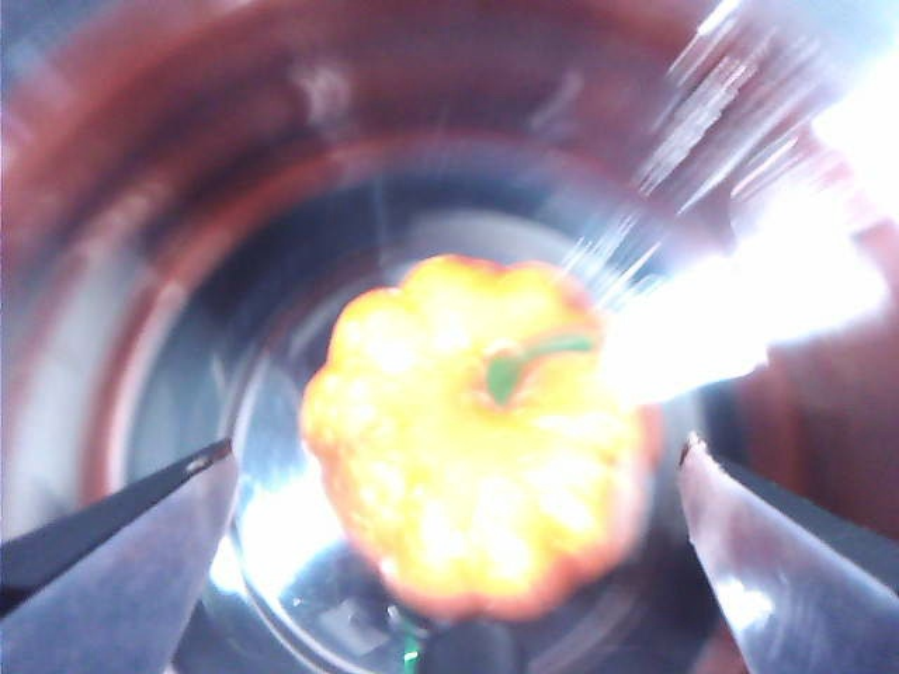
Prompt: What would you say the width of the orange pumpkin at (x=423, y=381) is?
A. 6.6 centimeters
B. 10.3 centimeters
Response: A

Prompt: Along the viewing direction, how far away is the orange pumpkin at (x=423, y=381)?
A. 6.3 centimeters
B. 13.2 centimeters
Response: B

